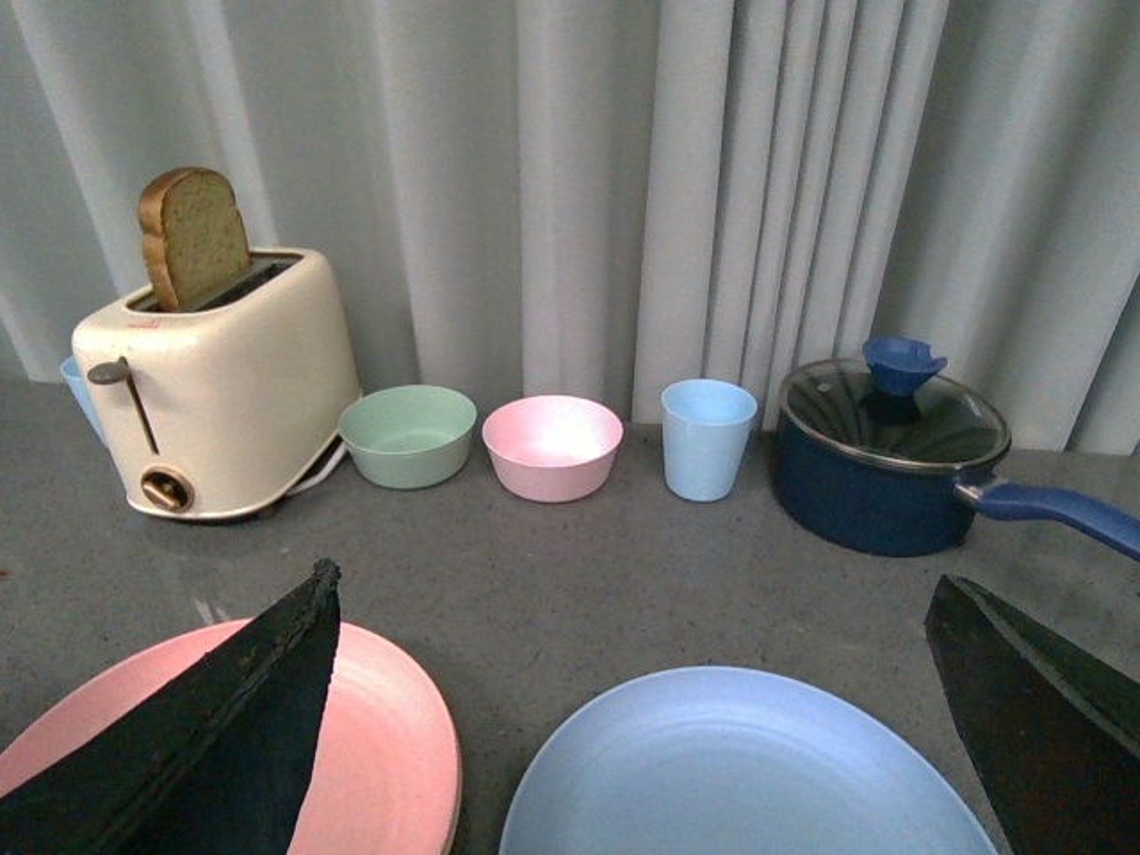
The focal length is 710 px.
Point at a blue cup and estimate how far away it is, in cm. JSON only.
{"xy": [695, 444], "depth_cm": 54.4}
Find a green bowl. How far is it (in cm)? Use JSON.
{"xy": [405, 435], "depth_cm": 65.0}
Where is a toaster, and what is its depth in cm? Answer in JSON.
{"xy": [219, 399], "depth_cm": 48.9}
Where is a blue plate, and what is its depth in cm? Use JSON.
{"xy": [686, 761], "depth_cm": 37.2}
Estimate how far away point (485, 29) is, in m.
0.550
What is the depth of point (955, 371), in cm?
62.3
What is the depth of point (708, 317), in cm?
63.1
